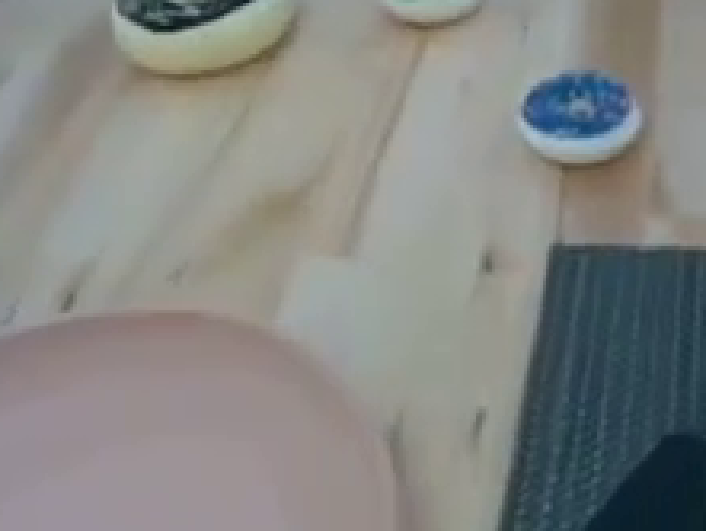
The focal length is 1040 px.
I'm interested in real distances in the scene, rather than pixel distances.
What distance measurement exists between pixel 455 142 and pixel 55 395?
182 millimetres

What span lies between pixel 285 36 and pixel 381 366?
0.23 meters

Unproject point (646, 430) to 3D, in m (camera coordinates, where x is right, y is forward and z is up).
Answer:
(0.091, 0.313, -0.052)

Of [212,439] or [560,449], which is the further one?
[212,439]

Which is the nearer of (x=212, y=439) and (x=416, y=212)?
(x=212, y=439)

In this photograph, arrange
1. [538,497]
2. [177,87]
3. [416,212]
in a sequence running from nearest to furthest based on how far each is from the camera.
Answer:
1. [538,497]
2. [416,212]
3. [177,87]

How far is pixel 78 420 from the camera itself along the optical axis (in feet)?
1.18

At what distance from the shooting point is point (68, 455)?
13.84 inches

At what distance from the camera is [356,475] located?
305mm

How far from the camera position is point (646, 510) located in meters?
0.08

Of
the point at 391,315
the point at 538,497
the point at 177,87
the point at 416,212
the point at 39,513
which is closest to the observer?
the point at 538,497

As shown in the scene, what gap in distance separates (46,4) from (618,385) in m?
0.40

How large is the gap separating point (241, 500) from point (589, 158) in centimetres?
18.9

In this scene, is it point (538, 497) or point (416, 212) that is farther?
point (416, 212)

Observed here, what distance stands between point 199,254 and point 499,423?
0.484 feet

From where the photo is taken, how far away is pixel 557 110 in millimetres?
420

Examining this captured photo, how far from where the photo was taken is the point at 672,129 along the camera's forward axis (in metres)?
0.42

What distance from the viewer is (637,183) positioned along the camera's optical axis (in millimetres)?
399

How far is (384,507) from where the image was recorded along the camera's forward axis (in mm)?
288

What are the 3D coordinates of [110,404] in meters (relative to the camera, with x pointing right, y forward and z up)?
(-0.075, 0.361, -0.045)

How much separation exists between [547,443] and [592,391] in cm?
2.5

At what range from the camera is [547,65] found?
0.47m

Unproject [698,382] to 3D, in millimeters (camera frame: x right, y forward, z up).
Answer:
(111, 322, -38)
